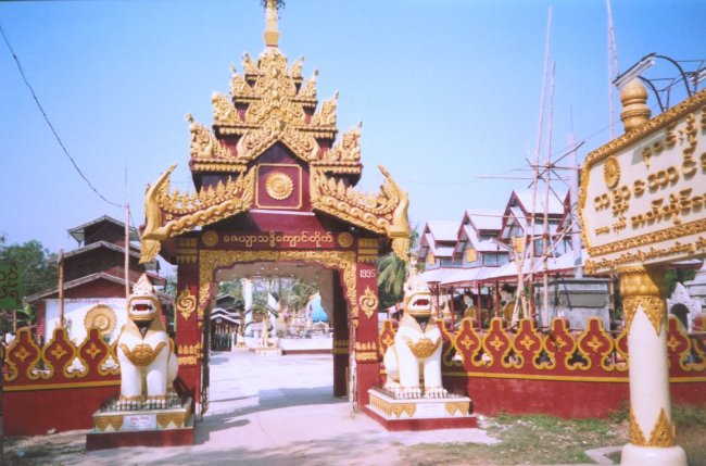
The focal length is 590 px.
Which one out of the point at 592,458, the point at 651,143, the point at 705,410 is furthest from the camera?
the point at 705,410

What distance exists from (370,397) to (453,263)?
3282 centimetres

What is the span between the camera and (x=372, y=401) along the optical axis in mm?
11375

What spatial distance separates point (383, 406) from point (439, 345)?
4.78 feet

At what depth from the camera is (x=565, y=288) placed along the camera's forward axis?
15.9 metres

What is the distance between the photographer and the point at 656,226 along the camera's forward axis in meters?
5.08

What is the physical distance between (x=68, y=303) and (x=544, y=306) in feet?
69.2

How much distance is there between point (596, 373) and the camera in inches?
420

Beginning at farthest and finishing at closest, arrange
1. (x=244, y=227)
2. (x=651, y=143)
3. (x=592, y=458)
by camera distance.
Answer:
(x=244, y=227) > (x=592, y=458) > (x=651, y=143)

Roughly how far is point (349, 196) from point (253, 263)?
244 centimetres

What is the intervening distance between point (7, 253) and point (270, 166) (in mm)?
57623

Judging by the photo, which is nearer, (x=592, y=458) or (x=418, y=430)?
(x=592, y=458)

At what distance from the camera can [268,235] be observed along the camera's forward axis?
11680 mm

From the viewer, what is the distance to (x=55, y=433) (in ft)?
34.0

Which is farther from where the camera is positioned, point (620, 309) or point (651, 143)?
point (620, 309)

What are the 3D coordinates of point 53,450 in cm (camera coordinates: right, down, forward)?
(-460, 334, 913)

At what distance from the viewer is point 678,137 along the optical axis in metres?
4.81

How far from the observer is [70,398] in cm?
1059

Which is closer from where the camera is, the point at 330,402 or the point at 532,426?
the point at 532,426

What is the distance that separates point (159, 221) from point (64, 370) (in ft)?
10.3

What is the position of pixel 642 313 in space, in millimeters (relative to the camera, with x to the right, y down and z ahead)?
(2658, 738, 5453)

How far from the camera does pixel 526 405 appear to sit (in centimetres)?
1112

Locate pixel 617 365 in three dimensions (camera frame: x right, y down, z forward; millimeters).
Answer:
(4729, 2369, 10617)
